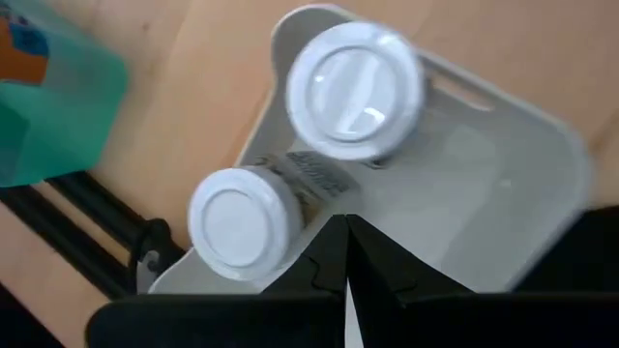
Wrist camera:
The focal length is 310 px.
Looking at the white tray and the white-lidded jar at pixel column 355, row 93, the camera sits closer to the white-lidded jar.
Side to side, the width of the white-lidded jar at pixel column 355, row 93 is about four centimetres.
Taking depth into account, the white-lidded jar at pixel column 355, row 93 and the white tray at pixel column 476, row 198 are thirteen centimetres apart.
